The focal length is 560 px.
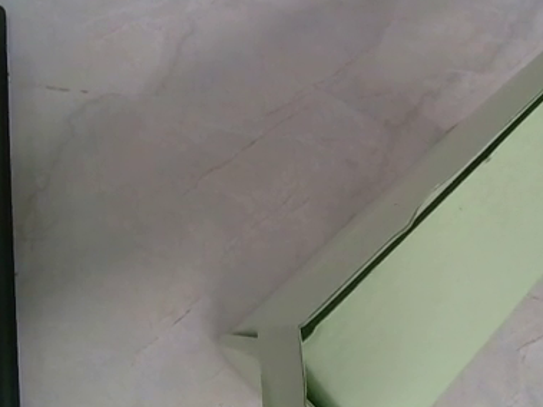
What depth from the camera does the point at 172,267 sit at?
0.803 ft

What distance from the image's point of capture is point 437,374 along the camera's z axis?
0.497 ft

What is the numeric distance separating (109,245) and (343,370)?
0.14 metres

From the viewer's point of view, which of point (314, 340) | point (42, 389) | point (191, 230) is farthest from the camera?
point (191, 230)

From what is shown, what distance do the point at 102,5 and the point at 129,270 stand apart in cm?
12.7

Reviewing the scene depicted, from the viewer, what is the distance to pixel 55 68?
0.26 meters

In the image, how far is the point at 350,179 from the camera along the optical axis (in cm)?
26.8

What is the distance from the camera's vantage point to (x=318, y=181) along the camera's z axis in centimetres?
26.6

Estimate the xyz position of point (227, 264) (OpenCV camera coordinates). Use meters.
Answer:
(-0.019, 0.027, 0.248)

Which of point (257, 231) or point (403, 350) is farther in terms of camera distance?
point (257, 231)

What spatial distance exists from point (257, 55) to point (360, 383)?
18.4 centimetres

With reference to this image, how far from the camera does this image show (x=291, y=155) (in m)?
0.27

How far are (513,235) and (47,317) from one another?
0.590 feet

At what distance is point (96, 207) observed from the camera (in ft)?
0.81

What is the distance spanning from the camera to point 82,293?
23.7 centimetres

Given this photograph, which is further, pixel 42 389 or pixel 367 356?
pixel 42 389

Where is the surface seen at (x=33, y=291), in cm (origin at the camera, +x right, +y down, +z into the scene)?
(-9.5, 3.6, 23.4)

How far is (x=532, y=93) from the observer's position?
0.17 m

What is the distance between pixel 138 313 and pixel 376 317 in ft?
0.41

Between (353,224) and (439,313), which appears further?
(353,224)

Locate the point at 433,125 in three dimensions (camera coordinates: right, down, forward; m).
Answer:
(0.083, -0.040, 0.283)

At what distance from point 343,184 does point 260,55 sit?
7.6 cm

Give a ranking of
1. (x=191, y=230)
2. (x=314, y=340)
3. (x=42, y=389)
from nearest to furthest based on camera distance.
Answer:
(x=314, y=340) < (x=42, y=389) < (x=191, y=230)
